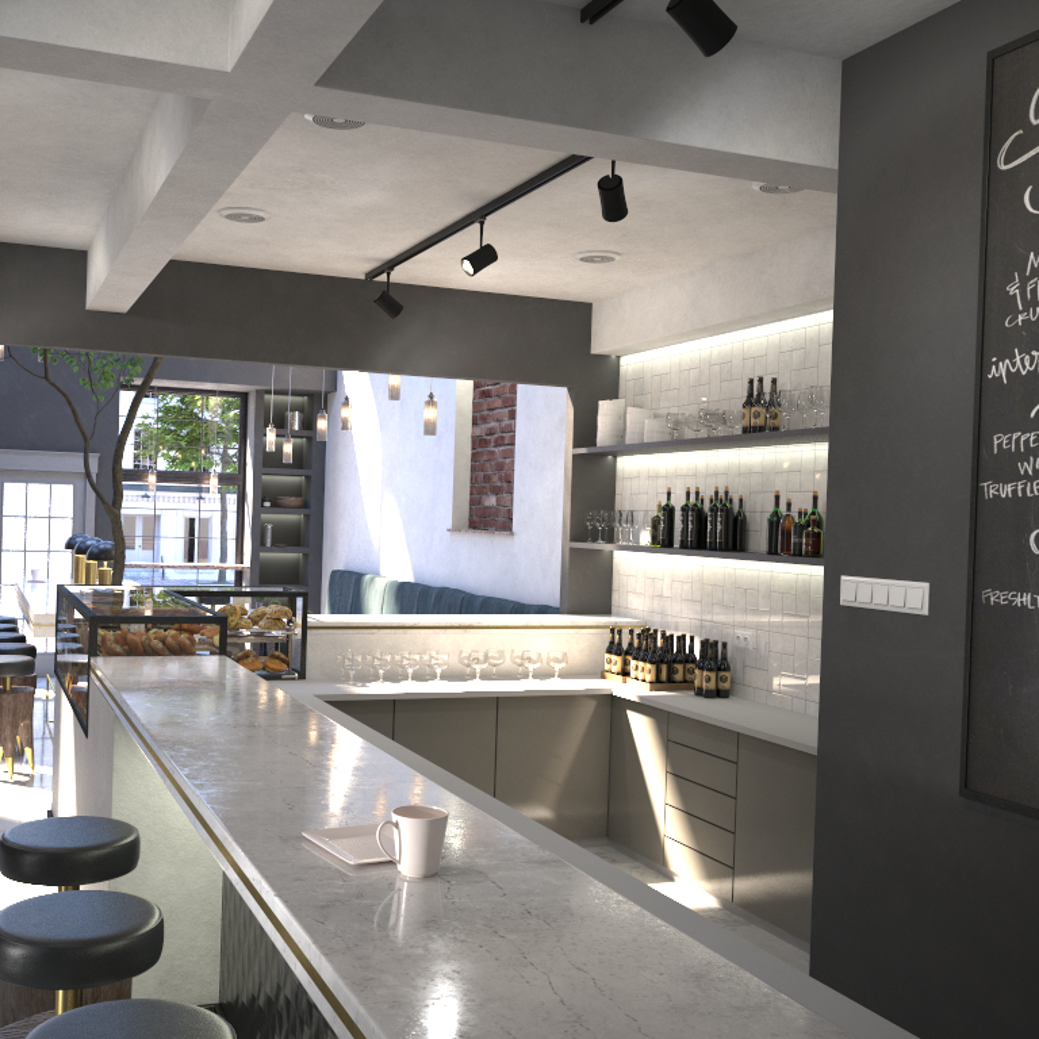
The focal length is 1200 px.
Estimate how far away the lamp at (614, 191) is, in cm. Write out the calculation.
Opposite edges: (610, 163), (620, 221)
True span ≈ 19.6 cm
Span in the image = sqrt((620 - 610)^2 + (221 - 163)^2) = 59 px
Distance = focal length * true span / span in the image = 1200 * 19.6 / 59 = 398.6 cm
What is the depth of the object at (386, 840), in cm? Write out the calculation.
Opposite edges: (303, 833), (440, 858)
True span ≈ 22.8 cm
Span in the image = sqrt((440 - 303)^2 + (858 - 833)^2) = 139 px
Distance = focal length * true span / span in the image = 1200 * 22.8 / 139 = 196.8 cm
